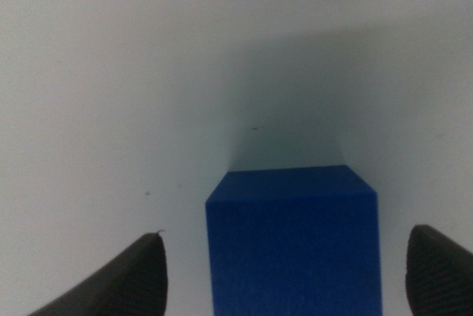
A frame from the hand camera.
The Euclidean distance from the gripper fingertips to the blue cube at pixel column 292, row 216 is 1.4 cm.
